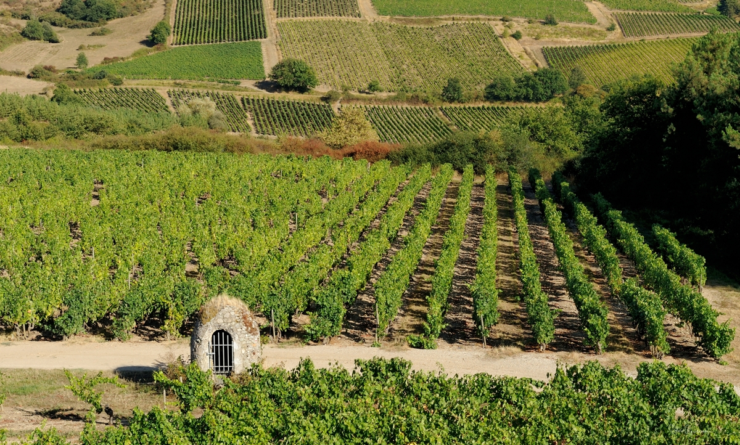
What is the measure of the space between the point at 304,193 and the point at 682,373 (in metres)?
25.6

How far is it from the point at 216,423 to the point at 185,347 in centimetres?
842

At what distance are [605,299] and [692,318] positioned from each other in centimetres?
503

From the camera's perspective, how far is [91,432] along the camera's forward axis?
15.0 meters

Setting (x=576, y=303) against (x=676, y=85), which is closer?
(x=576, y=303)

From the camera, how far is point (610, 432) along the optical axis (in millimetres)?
15547

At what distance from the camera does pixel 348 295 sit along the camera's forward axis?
2502 cm

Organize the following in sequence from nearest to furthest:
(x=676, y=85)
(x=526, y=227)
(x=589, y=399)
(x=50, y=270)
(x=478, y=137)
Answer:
(x=589, y=399), (x=50, y=270), (x=526, y=227), (x=676, y=85), (x=478, y=137)

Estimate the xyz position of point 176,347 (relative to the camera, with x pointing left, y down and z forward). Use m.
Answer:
(5.82, 3.75, 23.19)

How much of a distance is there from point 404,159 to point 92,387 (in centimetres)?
4422

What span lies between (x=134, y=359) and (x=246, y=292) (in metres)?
3.96

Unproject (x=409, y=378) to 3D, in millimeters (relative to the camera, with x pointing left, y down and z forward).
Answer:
(-965, 3791, 18750)

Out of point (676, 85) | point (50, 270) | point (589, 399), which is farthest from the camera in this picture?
point (676, 85)

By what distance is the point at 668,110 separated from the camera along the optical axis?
1617 inches

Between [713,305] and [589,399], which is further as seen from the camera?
[713,305]

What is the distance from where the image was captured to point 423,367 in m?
21.5

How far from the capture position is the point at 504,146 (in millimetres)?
60031

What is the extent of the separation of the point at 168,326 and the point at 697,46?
33.9 metres

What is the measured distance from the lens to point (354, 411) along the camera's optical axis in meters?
16.3

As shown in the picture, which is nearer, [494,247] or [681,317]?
[681,317]

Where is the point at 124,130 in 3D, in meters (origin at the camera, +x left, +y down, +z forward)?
(21.14, -7.95, 66.69)

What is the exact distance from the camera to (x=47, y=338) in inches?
933

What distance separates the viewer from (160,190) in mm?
39719
